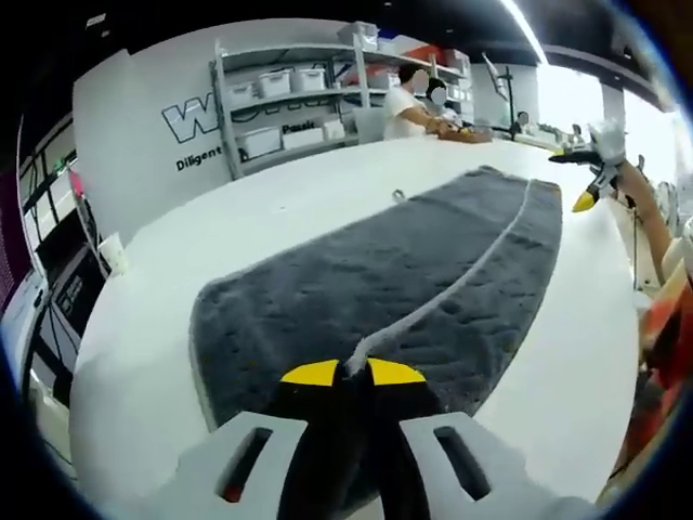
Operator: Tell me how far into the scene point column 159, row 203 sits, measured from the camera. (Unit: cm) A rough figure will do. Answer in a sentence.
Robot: Measured from the camera, point column 159, row 203 is 175 centimetres away.
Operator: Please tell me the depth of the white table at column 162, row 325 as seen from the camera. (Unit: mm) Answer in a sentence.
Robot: Looking through the camera, the white table at column 162, row 325 is about 195 millimetres away.
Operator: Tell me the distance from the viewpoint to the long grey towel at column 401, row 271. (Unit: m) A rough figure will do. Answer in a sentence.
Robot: The distance from the camera to the long grey towel at column 401, row 271 is 0.22 metres.
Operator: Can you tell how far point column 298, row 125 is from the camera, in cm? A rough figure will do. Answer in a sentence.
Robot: The estimated depth of point column 298, row 125 from the camera is 243 centimetres.
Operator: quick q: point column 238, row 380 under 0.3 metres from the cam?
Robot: Yes
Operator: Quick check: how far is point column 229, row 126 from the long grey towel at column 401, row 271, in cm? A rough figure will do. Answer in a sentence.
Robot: The vector from point column 229, row 126 to the long grey towel at column 401, row 271 has a length of 201 centimetres.
